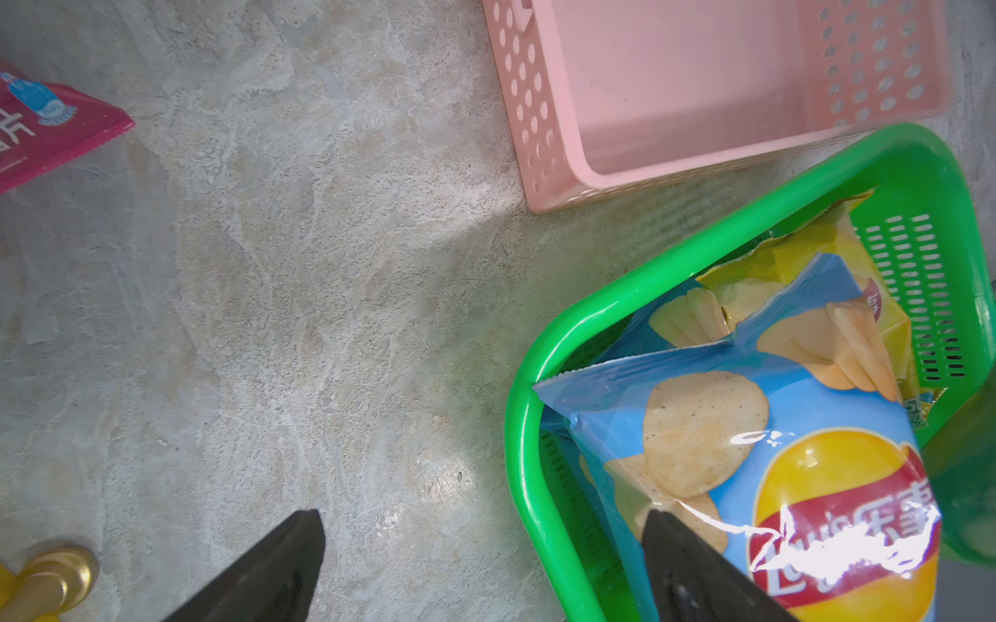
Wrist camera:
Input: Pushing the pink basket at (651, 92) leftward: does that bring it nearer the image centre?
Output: yes
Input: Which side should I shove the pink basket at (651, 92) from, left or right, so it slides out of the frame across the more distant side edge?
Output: right
